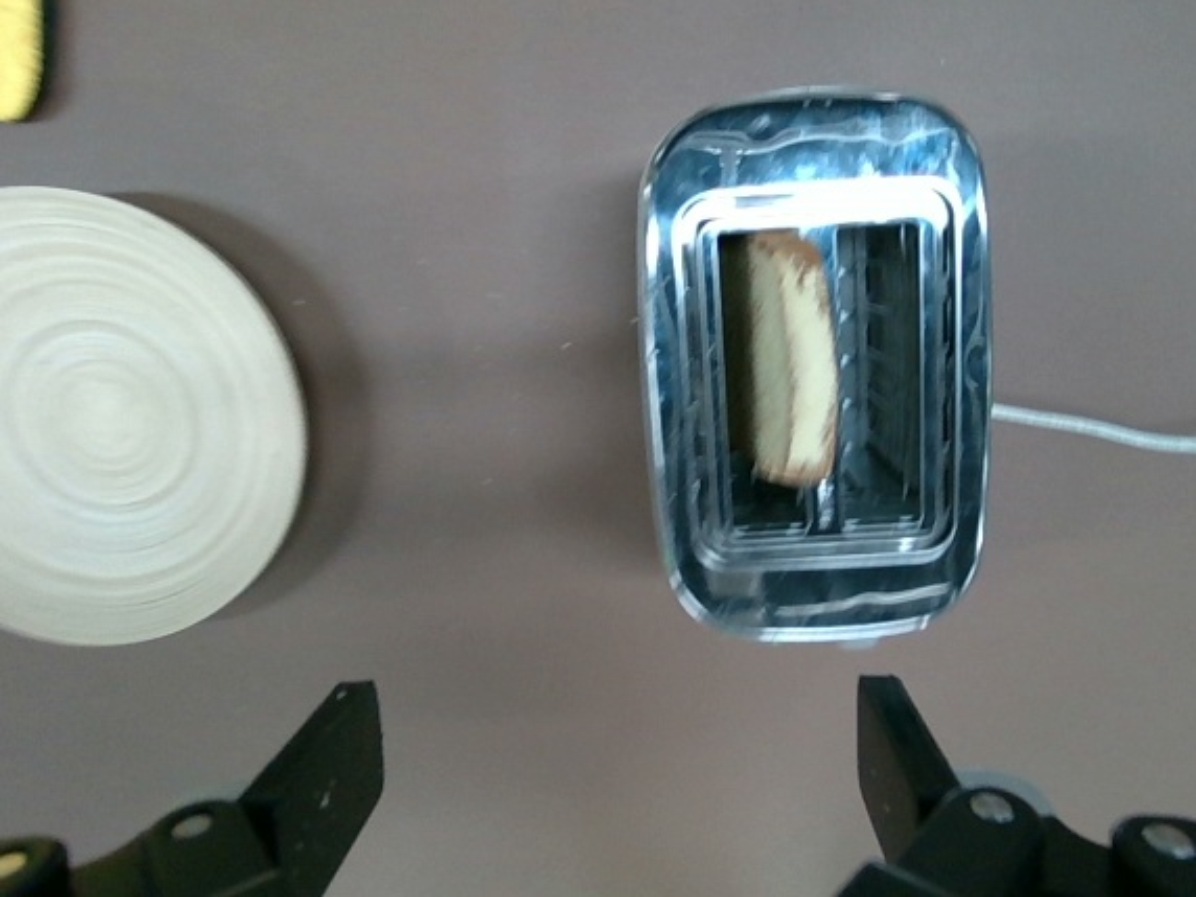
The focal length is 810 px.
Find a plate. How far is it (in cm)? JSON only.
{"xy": [151, 396], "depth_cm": 54.1}
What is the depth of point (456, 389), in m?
0.552
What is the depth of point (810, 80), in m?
0.510
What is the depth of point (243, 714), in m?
0.601
